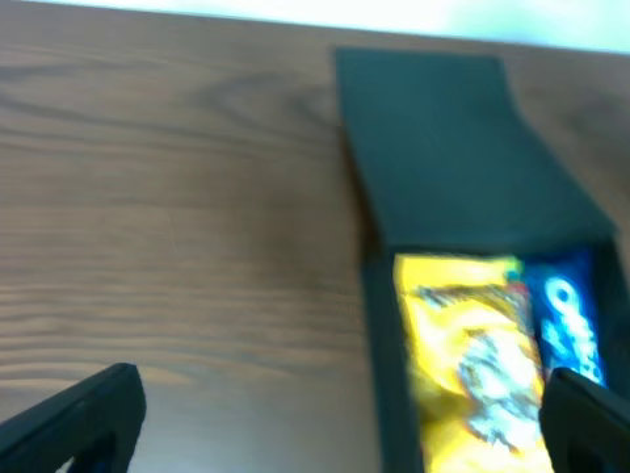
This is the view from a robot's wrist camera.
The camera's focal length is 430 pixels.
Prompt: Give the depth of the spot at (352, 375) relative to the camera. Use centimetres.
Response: 34.6

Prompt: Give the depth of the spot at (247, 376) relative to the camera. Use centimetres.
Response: 33.5

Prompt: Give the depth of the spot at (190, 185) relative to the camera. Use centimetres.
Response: 37.7

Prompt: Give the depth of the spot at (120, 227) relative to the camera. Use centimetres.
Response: 35.7

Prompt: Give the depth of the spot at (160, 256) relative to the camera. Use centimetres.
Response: 35.4

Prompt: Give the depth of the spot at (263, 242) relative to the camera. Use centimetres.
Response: 37.0

